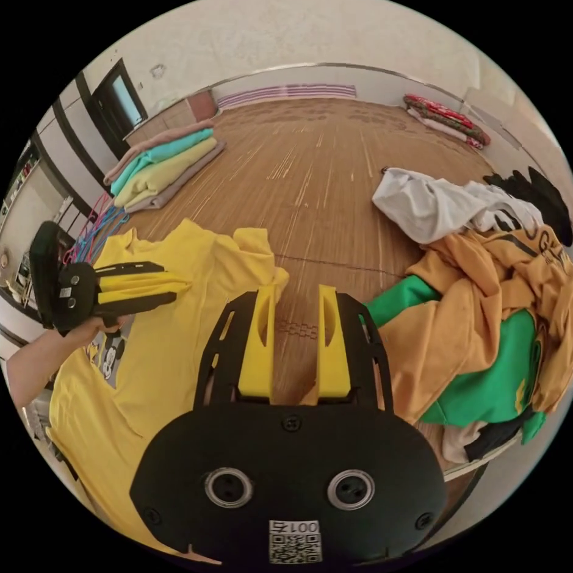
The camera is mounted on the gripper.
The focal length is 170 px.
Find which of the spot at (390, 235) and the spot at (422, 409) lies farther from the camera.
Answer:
The spot at (390, 235).
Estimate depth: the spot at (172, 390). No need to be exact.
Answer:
Around 176 millimetres.
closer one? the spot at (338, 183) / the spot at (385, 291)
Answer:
The spot at (385, 291).
